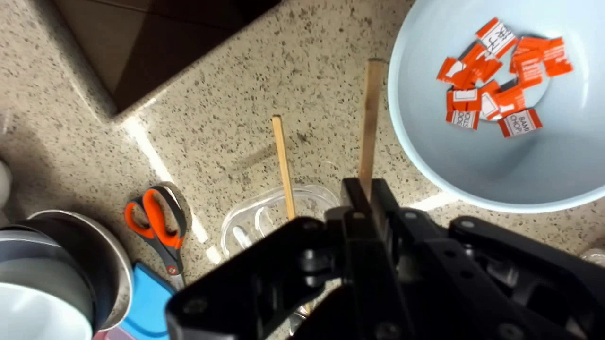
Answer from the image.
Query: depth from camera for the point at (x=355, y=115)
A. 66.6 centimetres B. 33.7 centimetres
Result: B.
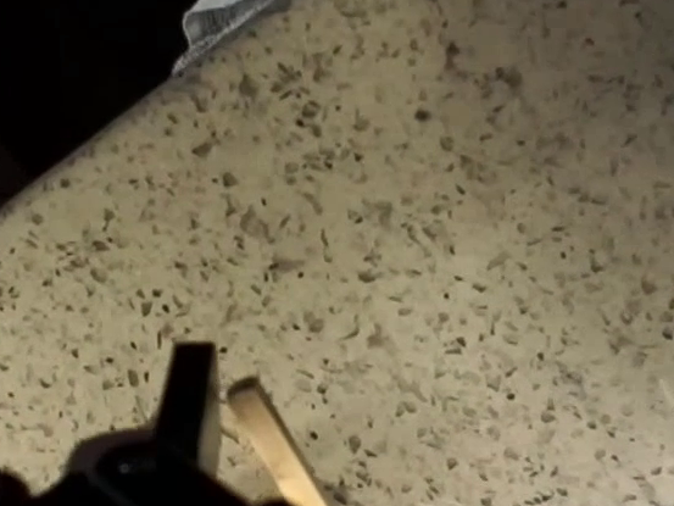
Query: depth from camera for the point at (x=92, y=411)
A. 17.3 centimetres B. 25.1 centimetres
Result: B.
